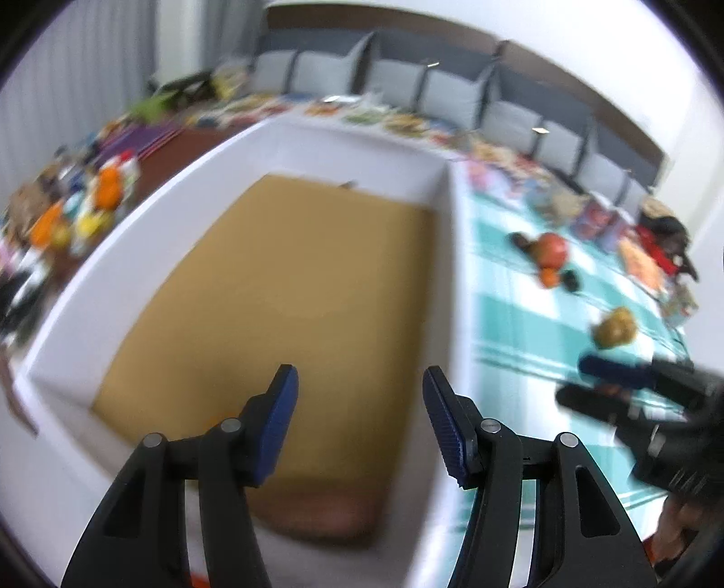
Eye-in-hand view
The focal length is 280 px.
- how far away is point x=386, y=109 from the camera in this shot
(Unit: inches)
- The camera is 39.8 in from point x=386, y=109.
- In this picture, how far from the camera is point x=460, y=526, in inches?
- Looks like 6.7 in.
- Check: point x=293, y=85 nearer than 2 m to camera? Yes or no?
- Yes.
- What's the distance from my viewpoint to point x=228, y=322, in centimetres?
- Close to 25.2 cm.
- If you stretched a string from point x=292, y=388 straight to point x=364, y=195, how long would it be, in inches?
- About 14.4 in apart.
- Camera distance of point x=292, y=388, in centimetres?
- Somewhere near 10.5 cm.
